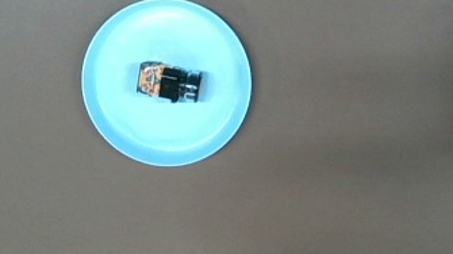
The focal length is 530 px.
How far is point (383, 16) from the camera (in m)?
0.575
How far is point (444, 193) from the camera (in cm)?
61.0
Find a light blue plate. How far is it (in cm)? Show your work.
Position in the image: (176, 33)
Opposite edges: (81, 82), (250, 82)
Apparent size = 250 - 81 = 169 px
True size ≈ 18.6 cm
Distance from the camera = focal length × true size / apparent size = 530 × 18.6 / 169 = 58.3 cm
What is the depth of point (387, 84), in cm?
58.8
